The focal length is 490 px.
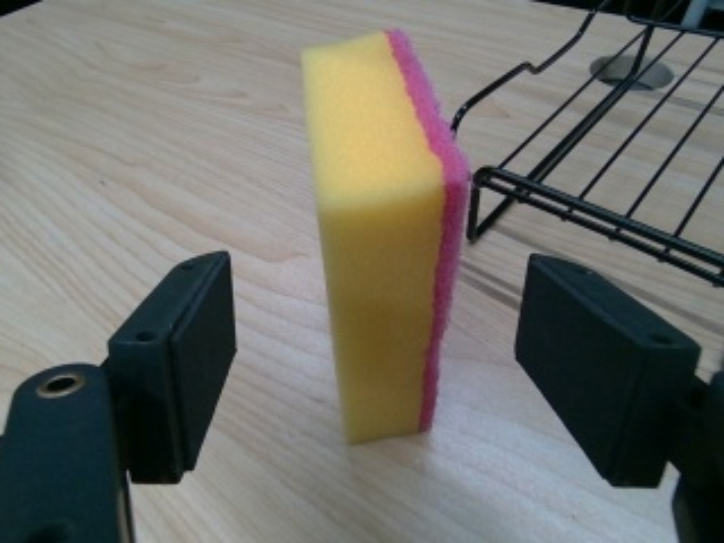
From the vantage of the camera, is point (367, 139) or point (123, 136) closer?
point (367, 139)

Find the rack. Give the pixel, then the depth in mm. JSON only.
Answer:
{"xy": [648, 136], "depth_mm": 284}

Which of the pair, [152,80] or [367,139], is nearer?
[367,139]

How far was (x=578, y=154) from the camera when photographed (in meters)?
0.274

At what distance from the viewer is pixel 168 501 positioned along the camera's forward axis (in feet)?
0.522

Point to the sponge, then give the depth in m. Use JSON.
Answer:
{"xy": [385, 227], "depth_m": 0.096}

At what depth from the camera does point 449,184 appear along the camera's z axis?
9.1cm

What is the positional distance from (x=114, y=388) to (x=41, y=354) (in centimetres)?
16.4

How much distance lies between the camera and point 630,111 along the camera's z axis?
30.1 cm

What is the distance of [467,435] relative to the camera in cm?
17.1

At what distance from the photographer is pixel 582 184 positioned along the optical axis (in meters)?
0.259

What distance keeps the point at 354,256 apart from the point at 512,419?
106 millimetres

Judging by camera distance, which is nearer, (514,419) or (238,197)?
(514,419)

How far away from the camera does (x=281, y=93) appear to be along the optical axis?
0.334 meters

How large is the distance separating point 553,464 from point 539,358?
82 mm

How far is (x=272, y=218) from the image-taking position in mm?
250

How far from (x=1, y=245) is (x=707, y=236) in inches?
13.68

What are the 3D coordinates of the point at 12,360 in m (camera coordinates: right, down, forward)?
(-0.148, 0.038, 0.198)

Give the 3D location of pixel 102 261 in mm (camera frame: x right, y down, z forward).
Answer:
(-128, -5, 235)
